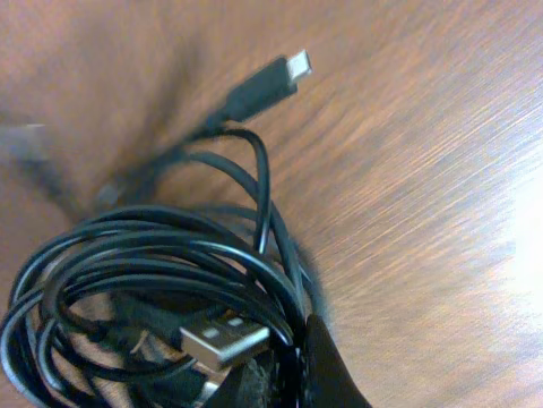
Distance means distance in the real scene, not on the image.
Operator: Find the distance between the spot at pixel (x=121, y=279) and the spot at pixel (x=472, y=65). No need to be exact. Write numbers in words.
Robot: fourteen centimetres
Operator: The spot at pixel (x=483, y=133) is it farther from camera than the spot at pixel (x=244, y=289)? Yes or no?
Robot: yes
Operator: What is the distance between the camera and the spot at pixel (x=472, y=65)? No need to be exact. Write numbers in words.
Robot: thirteen centimetres
